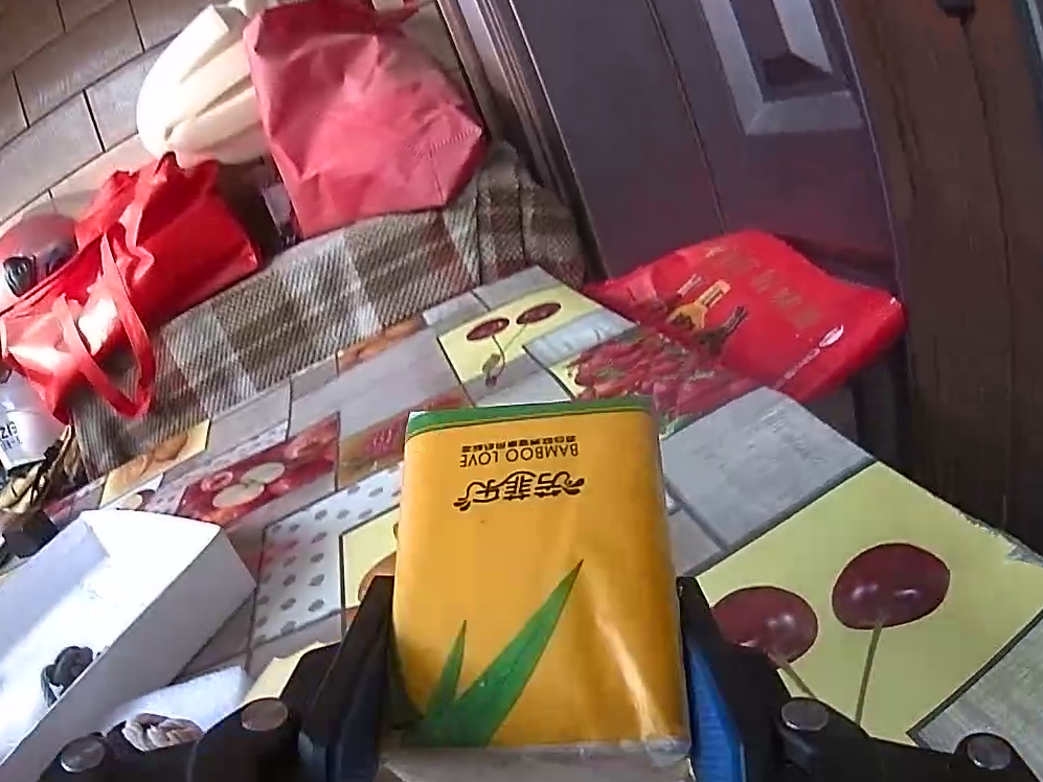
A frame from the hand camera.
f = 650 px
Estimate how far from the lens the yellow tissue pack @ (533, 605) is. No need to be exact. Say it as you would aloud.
Ten centimetres.
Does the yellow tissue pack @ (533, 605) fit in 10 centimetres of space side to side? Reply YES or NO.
YES.
